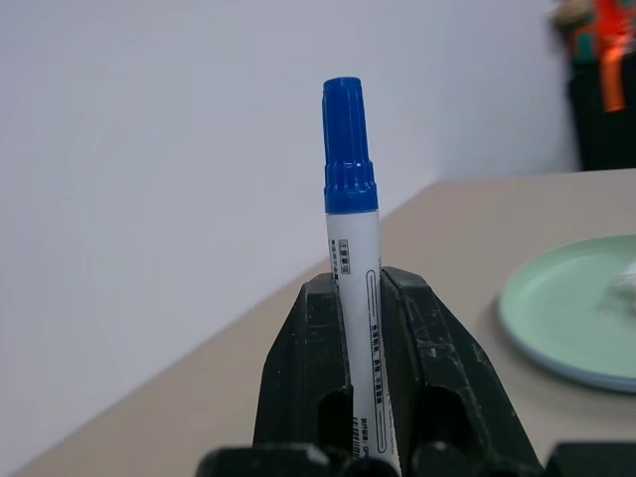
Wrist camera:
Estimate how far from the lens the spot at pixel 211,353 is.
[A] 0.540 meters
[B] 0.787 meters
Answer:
[A] 0.540 meters
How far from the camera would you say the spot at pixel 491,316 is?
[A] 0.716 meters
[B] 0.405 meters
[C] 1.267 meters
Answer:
[B] 0.405 meters
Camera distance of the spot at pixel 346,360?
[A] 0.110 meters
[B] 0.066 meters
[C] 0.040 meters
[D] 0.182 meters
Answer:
[B] 0.066 meters
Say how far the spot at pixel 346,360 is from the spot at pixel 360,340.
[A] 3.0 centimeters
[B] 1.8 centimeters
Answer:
[A] 3.0 centimeters
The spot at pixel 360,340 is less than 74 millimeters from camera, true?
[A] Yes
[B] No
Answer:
[B] No
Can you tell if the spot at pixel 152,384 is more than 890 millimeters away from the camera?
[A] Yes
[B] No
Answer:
[B] No
